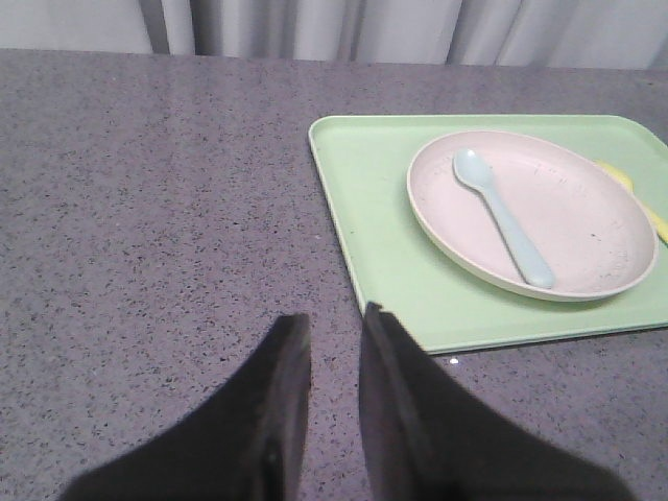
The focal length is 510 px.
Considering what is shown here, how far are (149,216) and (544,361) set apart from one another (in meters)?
0.297

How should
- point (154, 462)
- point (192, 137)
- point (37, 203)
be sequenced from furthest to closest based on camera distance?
point (192, 137) > point (37, 203) > point (154, 462)

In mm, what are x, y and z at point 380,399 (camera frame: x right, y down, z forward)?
(8, 31, 93)

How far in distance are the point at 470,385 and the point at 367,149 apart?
245 mm

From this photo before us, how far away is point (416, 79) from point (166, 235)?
1.213 feet

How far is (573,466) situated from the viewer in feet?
0.204

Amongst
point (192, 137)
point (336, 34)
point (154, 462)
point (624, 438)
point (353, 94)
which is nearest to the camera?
point (154, 462)

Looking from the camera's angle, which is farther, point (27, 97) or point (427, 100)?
point (427, 100)

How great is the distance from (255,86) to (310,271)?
26.4 cm

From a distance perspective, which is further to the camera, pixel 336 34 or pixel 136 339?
pixel 336 34

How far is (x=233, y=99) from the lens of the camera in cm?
52.2

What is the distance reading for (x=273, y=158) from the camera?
46.0 cm

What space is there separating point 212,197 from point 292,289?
0.112 meters

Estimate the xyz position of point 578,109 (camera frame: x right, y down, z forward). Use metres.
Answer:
(0.288, -0.139, 0.608)

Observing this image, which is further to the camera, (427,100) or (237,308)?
(427,100)

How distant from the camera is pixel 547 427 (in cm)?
30.5

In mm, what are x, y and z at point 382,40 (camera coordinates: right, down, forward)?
(58, -229, 630)

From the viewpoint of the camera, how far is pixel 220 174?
1.422ft

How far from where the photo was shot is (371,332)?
0.108 metres

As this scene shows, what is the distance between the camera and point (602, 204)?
0.447m

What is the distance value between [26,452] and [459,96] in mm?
522

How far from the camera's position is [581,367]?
1.110 feet

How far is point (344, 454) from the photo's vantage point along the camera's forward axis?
27.7cm
